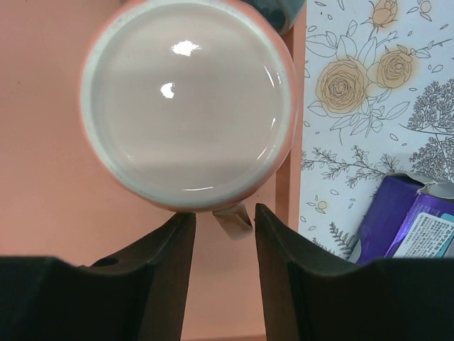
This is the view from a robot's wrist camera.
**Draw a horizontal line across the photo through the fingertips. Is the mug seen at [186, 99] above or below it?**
In the photo, the mug seen at [186, 99] is above the fingertips.

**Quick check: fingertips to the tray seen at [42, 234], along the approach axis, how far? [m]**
About 0.013 meters.

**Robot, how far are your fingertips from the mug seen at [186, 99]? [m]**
0.072 meters away.

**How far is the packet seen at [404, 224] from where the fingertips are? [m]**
Estimated at 0.133 meters.

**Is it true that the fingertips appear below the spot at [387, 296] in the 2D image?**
No.

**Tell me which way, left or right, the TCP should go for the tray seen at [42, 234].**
Left for the tray seen at [42, 234].

